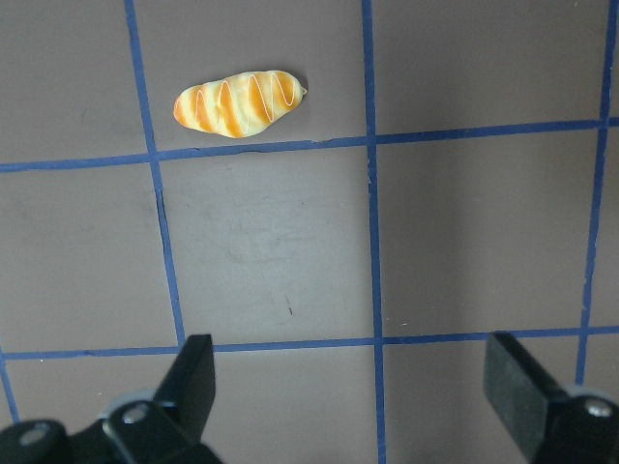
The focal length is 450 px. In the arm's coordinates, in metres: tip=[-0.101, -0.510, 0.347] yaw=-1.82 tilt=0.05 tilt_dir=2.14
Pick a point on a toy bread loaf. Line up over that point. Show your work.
Toy bread loaf: at (235, 106)
Where the gripper would land: (344, 190)
Offset right in the image: about -0.106 m
Offset up in the image: about 0.090 m
Image right, in the arm's axes = (cos(yaw), sin(yaw)) = (cos(-1.82), sin(-1.82)) = (-0.247, -0.969)
Image up, in the arm's axes = (-sin(yaw), cos(yaw)) = (0.969, -0.247)
Move = offset right * image right + offset up * image up = -0.106 * (-0.247, -0.969) + 0.090 * (0.969, -0.247) = (0.113, 0.080) m
Goal = tip + move = (-0.101, -0.510) + (0.113, 0.080) = (0.012, -0.430) m
Length of the move = sqrt(0.113^2 + 0.080^2) = 0.138 m
Lined up before moving (within 0.02 m)? 0.138 >= 0.02, so no
